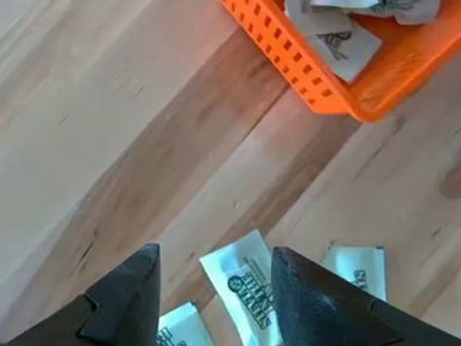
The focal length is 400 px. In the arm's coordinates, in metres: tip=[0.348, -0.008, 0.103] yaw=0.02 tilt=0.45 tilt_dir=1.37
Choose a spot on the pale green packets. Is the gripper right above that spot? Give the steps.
Pale green packets: at (247, 296)
Spot straight below the gripper: (184, 253)
Error right in the picture ≈ 0.034 m
Error up in the picture ≈ -0.023 m
Picture right, in the arm's axes = (cos(yaw), sin(yaw)) = (cos(0.02), sin(0.02)) = (1.000, 0.020)
Picture up, in the arm's axes = (-sin(yaw), cos(yaw)) = (-0.020, 1.000)
Move = error right × picture right + error up × picture up = 0.034 × (1.000, 0.020) + (-0.023) × (-0.020, 1.000) = (0.034, -0.022) m
New position = tip + move = (0.348, -0.008) + (0.034, -0.022) = (0.382, -0.030) m
Length of the move = √(0.034² + (-0.022)²) = 0.040 m
Lined up (within 0.02 m)? 0.040 ≥ 0.02, so no
